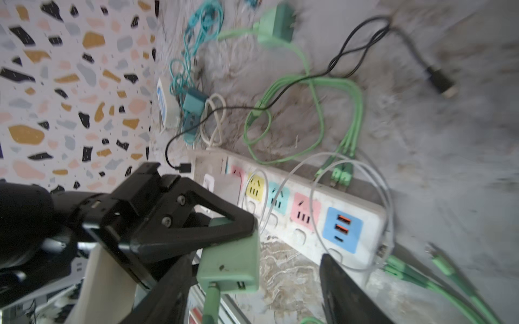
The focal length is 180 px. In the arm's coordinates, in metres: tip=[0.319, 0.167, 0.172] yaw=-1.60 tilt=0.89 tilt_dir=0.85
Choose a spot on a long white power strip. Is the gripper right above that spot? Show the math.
Long white power strip: at (303, 216)
Going straight down, the gripper lands at: (340, 219)
Gap right in the picture ~ -0.042 m
Gap up in the picture ~ -0.004 m
Picture right, in the arm's axes = (cos(yaw), sin(yaw)) = (cos(-1.60), sin(-1.60)) = (-0.029, -1.000)
Picture up, in the arm's axes = (-sin(yaw), cos(yaw)) = (1.000, -0.029)
Move = gap right * picture right + gap up * picture up = -0.042 * (-0.029, -1.000) + (-0.004) * (1.000, -0.029) = (-0.003, 0.042) m
New position = tip + move = (0.319, 0.167) + (-0.003, 0.042) = (0.316, 0.209) m
Length of the move = sqrt((-0.003)**2 + 0.042**2) = 0.042 m
Lined up (within 0.02 m)? 0.042 >= 0.02, so no
